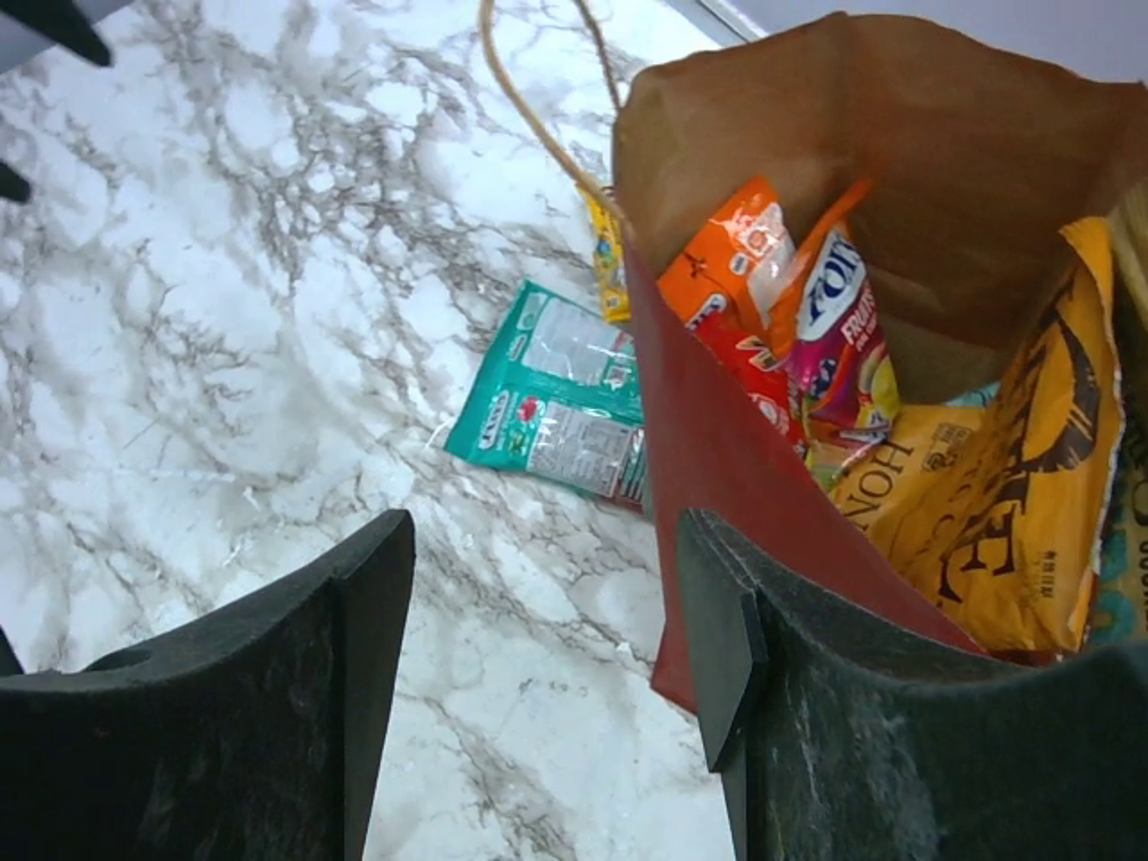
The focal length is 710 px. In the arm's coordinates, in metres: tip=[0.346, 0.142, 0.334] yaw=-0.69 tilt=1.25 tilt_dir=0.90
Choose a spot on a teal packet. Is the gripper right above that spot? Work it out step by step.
Teal packet: pixel (551, 411)
Spot straight below the gripper: (575, 643)
Error right in the image ≈ -0.014 m
Error up in the image ≈ 0.146 m
Image right, in the arm's axes = (cos(yaw), sin(yaw)) = (cos(-0.69), sin(-0.69)) = (0.771, -0.637)
Image up, in the arm's axes = (-sin(yaw), cos(yaw)) = (0.637, 0.771)
Move = error right · image right + error up · image up = -0.014 · (0.771, -0.637) + 0.146 · (0.637, 0.771) = (0.082, 0.121) m
Goal = tip + move = (0.346, 0.142) + (0.082, 0.121) = (0.428, 0.263) m
Distance to move = √(0.082² + 0.121²) = 0.146 m
Lined up (within 0.02 m)? 0.146 ≥ 0.02, so no
